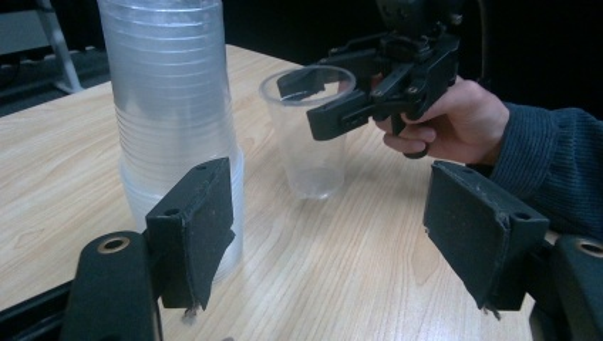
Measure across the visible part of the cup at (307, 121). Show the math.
True size ≈ 10.9 cm
Edge pixels: (307, 67), (307, 198)
Size in pixels = 198 − 67 = 131 px
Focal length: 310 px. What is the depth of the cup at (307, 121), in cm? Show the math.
Distance = focal length × true size ÷ size in pixels = 310 × 10.9 ÷ 131 = 25.8 cm
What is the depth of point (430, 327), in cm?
21.7
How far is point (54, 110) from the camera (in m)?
0.375
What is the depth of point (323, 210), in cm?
29.6
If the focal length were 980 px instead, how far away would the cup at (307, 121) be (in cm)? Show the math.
Distance = focal length × true size ÷ size in pixels = 980 × 10.9 ÷ 131 = 81.5 cm
